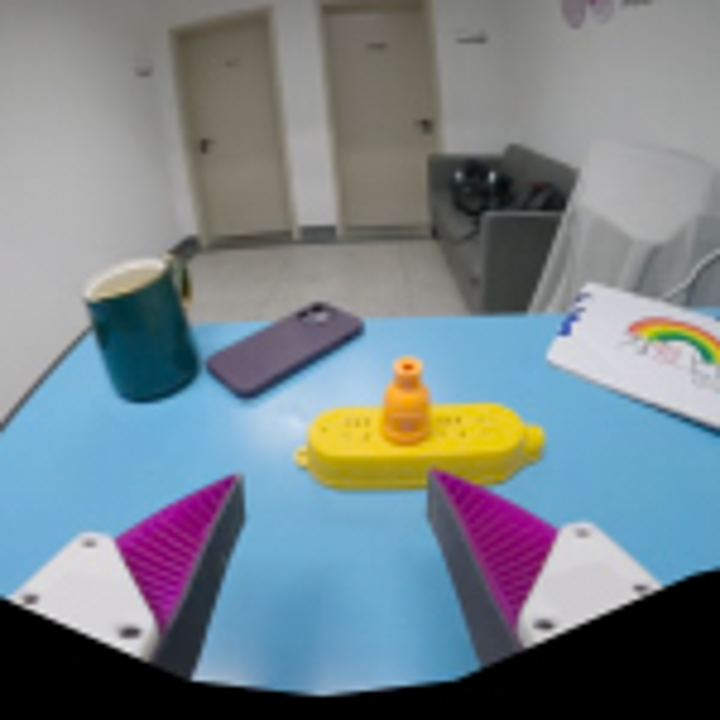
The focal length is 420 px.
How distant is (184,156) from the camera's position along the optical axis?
3.014 m

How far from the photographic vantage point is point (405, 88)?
2.893 meters

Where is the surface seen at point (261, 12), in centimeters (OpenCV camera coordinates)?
(-73.2, -277.6, 243.6)

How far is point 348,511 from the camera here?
10.78 inches

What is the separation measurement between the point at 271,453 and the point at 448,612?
0.597ft

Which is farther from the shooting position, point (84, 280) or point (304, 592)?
point (84, 280)

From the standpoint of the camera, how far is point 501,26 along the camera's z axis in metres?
2.494

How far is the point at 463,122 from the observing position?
9.716ft

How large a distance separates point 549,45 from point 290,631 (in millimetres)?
3115

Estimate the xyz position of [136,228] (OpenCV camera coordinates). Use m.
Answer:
(-1.607, -0.931, 2.623)

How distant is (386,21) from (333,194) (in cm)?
159.2

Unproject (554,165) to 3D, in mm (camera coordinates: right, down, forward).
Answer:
(1185, -1108, 2106)

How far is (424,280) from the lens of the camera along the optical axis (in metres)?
2.582

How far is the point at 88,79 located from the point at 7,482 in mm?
2802

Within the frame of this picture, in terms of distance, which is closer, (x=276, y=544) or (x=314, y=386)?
(x=276, y=544)

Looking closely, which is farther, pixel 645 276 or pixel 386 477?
pixel 645 276

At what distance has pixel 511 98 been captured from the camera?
2.832 meters

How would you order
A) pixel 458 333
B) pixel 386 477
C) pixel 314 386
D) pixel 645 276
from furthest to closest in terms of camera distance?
pixel 645 276 > pixel 458 333 > pixel 314 386 > pixel 386 477

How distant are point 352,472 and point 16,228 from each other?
216.9 centimetres

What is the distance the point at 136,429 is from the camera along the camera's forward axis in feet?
1.114

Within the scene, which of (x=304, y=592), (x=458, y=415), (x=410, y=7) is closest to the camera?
(x=304, y=592)

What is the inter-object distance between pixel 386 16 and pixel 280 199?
1868 millimetres

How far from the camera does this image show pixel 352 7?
8.211ft
